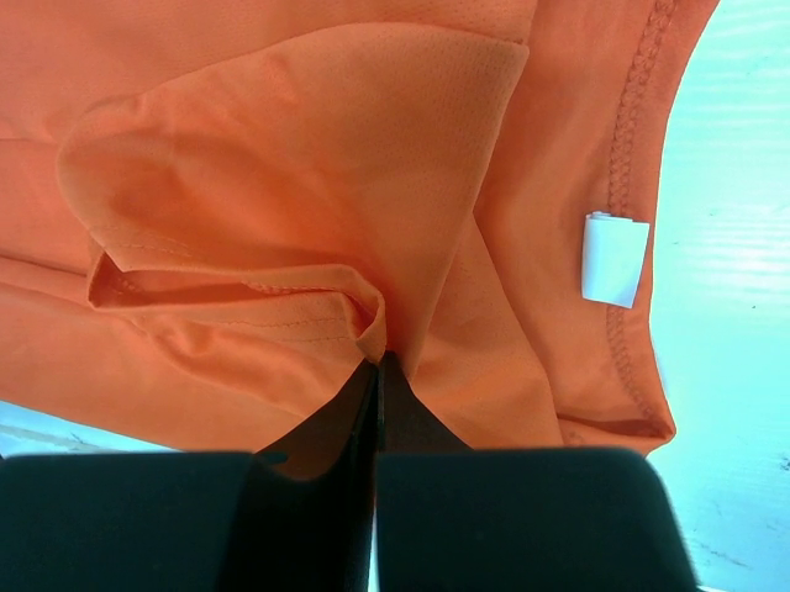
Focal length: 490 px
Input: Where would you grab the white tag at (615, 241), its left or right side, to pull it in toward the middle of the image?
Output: left
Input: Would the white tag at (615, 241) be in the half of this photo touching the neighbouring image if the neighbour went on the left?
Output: no
